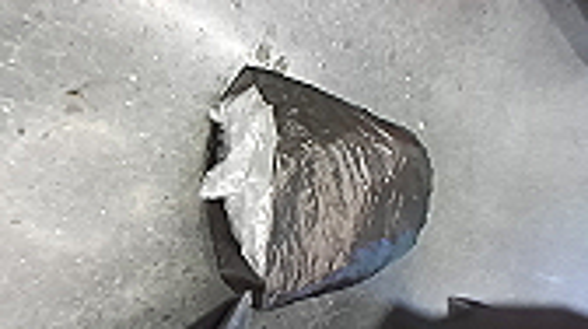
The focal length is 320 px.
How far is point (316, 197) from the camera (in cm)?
38.1
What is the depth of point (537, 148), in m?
1.020
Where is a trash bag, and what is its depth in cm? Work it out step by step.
Pixel: (351, 194)
Opposite edges: (302, 298), (328, 93)
Apparent size = sqrt((328 - 302)^2 + (298 - 93)^2) = 207 px
True size: about 27.3 cm
Depth = focal length * true size / apparent size = 320 * 27.3 / 207 = 42.2 cm
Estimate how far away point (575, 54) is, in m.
1.120
